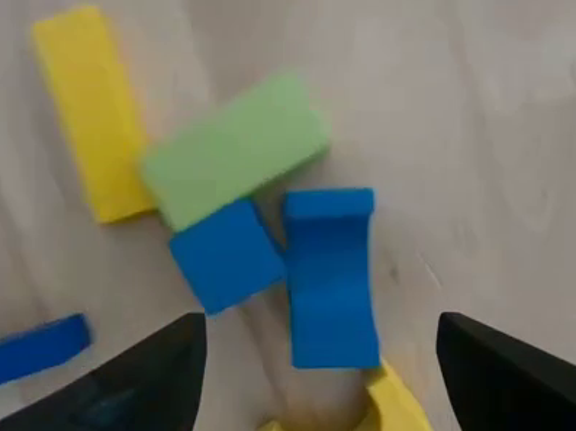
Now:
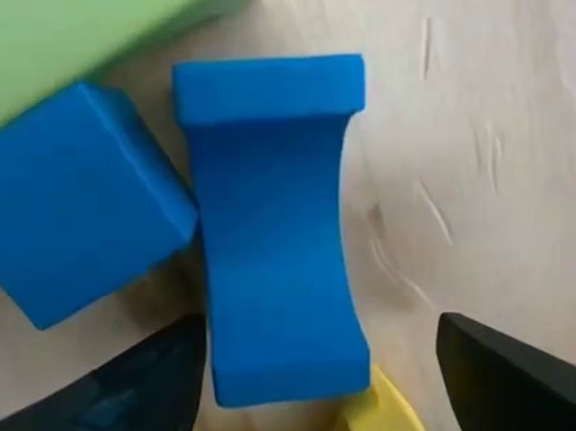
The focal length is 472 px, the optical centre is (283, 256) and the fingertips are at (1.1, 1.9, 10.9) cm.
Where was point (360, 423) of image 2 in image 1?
[374, 387]
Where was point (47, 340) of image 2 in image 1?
[212, 321]
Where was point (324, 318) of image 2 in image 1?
[355, 320]
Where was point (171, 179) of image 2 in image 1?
[276, 246]
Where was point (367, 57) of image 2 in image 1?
[378, 187]
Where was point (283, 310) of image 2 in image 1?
[333, 314]
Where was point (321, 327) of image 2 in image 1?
[353, 324]
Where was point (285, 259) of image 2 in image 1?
[335, 287]
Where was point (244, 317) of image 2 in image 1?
[312, 316]
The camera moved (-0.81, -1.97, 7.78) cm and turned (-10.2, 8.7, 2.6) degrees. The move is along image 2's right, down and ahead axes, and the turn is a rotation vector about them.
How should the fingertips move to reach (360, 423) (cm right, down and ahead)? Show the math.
Same point in image 1: (374, 387)
Lens distortion: small
Corrected for the turn = (374, 387) rotated by (10.2, -8.7, -2.6) degrees = (303, 296)
Shift in y = 296 - 423 = -127 px
Pixels from centre = 296 - 256 = 40 px
Depth = (focal length × move down - pixels from centre × move ahead) / shift = (472 × (-1.97) - 40 × 7.78) / (-127) = (-929.84 - 311.2) / (-127) = -1241.04 / (-127) = 9.8 cm
Right of the camera = (x - centre x) × depth / focal length = (360 - 283) × 9.8 / 472 = 1.6 cm
Down from the camera = (y - centre y) × depth / focal length = (423 - 256) × 9.8 / 472 = 3.5 cm
From the fingertips = (right, down, depth) - fingertips = (1.6, 3.5, 9.8) - (1.1, 1.9, 10.9) = (0.5, 1.6, -1.1) cm
Between the fingers? maybe
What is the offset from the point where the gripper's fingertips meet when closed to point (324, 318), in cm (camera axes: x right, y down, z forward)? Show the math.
Same point in image 1: (355, 320)
Lens distortion: small
Corrected for the turn = (355, 320) rotated by (10.2, -8.7, -2.6) degrees = (283, 234)
Shift in y = 234 - 318 = -84 px
Pixels from centre = 234 - 256 = -22 px
Depth = (focal length × move down - pixels from centre × move ahead) / shift = (472 × (-1.97) - (-22) × 7.78) / (-84) = (-929.84 - (-171.16)) / (-84) = -758.68 / (-84) = 9.0 cm
Right of the camera = (x - centre x) × depth / focal length = (324 - 283) × 9.0 / 472 = 0.8 cm
Down from the camera = (y - centre y) × depth / focal length = (318 - 256) × 9.0 / 472 = 1.2 cm
From the fingertips = (right, down, depth) - fingertips = (0.8, 1.2, 9.0) - (1.1, 1.9, 10.9) = (-0.3, -0.7, -1.9) cm
Between the fingers? maybe
